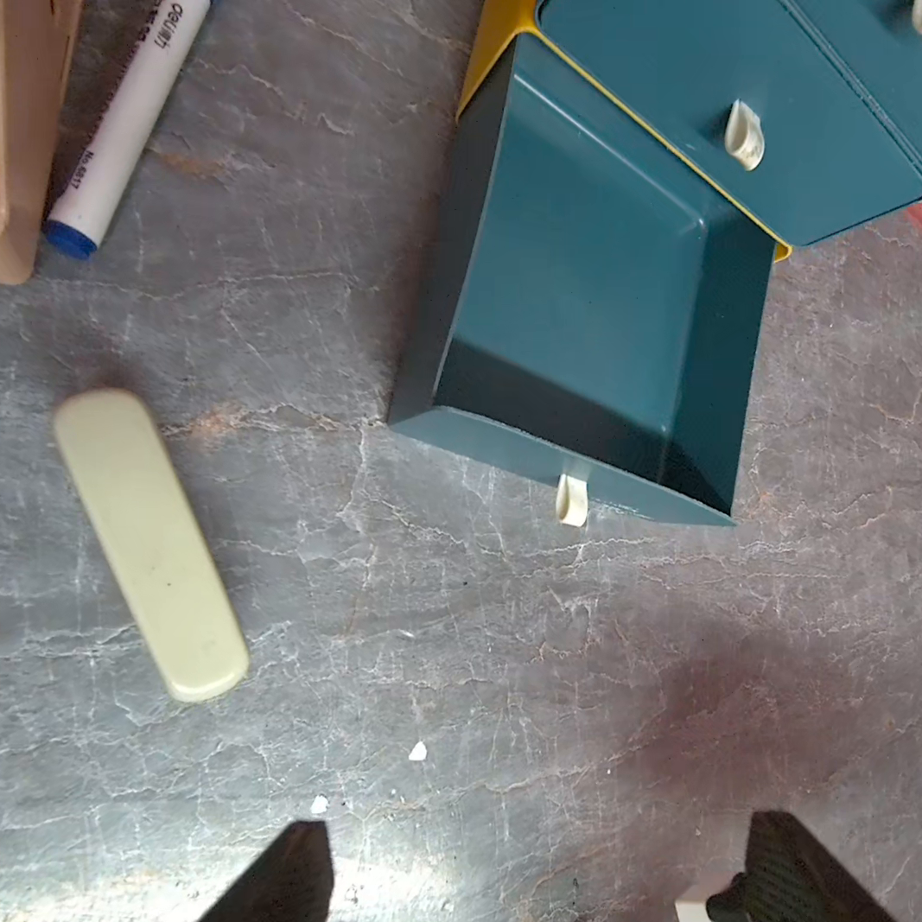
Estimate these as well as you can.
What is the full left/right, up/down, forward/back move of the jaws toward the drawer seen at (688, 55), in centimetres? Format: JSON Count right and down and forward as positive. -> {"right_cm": 6.0, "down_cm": -13.7, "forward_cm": 22.6}
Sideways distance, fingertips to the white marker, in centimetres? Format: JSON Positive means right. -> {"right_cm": -16.3}
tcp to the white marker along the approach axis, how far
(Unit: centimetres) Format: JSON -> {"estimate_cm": 16.9}
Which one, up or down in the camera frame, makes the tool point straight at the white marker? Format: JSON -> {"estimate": "up"}
